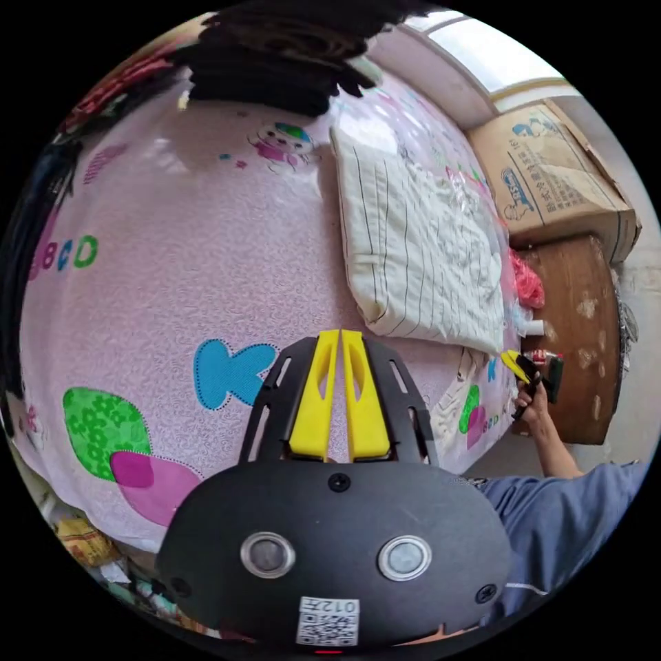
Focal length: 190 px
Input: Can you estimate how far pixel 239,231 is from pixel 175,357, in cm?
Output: They're about 14.2 cm apart.
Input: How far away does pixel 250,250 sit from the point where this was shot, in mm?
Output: Looks like 179 mm.
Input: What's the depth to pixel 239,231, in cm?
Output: The camera is 17.2 cm from pixel 239,231.
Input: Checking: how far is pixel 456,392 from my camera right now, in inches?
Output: Somewhere near 13.7 in.
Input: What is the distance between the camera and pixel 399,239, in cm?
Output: Pixel 399,239 sits about 21.7 cm away.
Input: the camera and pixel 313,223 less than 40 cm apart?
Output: yes
